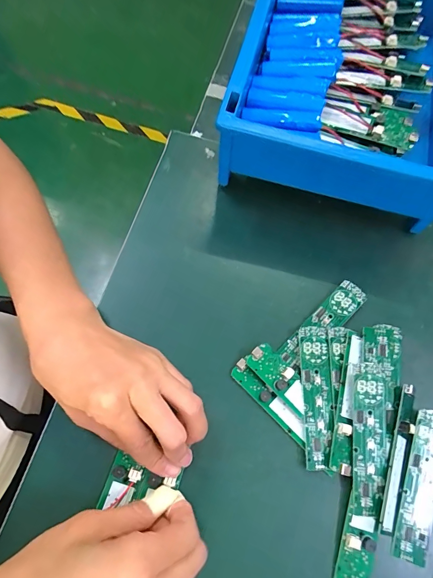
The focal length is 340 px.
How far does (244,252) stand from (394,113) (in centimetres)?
18.9

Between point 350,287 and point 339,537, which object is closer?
point 339,537

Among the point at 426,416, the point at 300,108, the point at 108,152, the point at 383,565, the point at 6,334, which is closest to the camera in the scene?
the point at 383,565

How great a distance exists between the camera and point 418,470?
0.842ft

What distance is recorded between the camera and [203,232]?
0.338 m

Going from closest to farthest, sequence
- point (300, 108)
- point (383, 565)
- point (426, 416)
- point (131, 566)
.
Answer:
1. point (131, 566)
2. point (383, 565)
3. point (426, 416)
4. point (300, 108)

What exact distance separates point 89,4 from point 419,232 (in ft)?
5.480

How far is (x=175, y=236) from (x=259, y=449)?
20.6cm

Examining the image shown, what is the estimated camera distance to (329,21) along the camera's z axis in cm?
36.3

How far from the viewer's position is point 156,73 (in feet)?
4.724

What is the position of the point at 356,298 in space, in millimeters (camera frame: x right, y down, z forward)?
(129, 11, 311)

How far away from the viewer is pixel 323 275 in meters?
0.326

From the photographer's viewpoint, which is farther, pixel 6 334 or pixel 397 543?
pixel 6 334

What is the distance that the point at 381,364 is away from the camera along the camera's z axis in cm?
27.9

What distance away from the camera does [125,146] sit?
129.3cm

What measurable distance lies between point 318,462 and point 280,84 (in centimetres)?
32.8

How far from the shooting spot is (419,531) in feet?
0.793

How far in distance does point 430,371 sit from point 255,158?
0.794ft

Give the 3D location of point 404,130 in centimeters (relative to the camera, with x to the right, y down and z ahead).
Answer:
(16.9, -13.8, 31.9)

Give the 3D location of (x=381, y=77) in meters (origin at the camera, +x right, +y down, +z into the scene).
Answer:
(0.157, -0.197, 0.344)

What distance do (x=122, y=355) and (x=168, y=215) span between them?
0.159 meters

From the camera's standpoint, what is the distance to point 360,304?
0.310 m

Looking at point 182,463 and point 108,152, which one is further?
point 108,152
